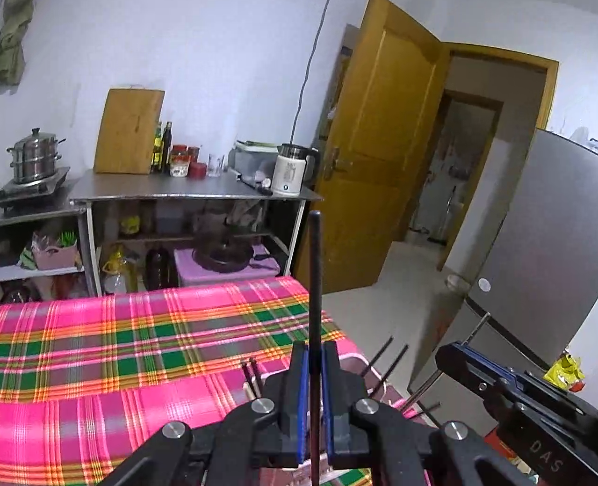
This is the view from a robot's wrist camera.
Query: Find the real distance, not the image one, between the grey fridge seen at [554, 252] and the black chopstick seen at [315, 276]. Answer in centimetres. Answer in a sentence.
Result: From the grey fridge seen at [554, 252] to the black chopstick seen at [315, 276] it is 108.0cm.
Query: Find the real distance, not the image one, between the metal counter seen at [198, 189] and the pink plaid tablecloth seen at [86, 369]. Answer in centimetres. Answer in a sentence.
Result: From the metal counter seen at [198, 189] to the pink plaid tablecloth seen at [86, 369] it is 98.2cm.
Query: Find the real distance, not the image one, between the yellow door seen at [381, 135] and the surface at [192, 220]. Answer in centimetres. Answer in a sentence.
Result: From the yellow door seen at [381, 135] to the surface at [192, 220] it is 119.8cm.
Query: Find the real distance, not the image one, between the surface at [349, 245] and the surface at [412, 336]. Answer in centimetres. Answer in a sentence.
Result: From the surface at [349, 245] to the surface at [412, 336] it is 75.0cm.
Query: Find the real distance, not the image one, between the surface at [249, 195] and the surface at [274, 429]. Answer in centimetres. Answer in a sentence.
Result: From the surface at [249, 195] to the surface at [274, 429] it is 124.1cm.
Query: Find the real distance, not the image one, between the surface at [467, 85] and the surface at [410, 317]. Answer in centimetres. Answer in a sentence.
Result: From the surface at [467, 85] to the surface at [410, 317] it is 258.4cm.
